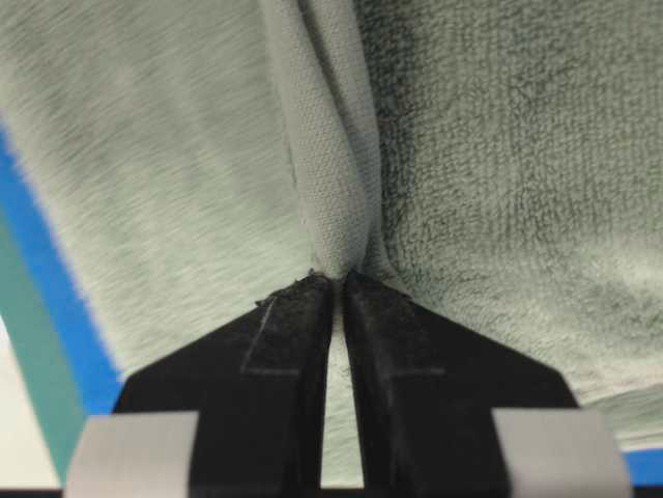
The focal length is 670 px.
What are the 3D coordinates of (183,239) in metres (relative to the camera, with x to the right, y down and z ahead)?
(-0.039, -0.005, 0.185)

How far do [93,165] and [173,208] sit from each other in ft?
0.079

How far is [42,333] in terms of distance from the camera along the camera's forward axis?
0.733 feet

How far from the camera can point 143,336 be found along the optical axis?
0.659 feet

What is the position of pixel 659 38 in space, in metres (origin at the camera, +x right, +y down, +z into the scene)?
(0.071, -0.047, 0.144)

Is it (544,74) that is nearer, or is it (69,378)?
(544,74)

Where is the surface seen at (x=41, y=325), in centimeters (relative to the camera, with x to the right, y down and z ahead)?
(-9.4, 2.2, 22.2)

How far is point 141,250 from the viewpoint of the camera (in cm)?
18.9

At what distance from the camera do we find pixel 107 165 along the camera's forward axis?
180 mm

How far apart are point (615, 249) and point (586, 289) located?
13mm

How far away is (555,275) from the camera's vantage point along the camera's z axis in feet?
0.572

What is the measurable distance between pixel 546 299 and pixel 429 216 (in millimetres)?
38

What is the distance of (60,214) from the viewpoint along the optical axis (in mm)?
191

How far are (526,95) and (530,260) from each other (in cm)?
4.2

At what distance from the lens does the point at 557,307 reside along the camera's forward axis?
17.6 centimetres

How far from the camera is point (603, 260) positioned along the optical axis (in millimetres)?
173

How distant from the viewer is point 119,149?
178mm

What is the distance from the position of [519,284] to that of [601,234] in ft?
0.078

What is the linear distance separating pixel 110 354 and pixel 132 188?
65mm
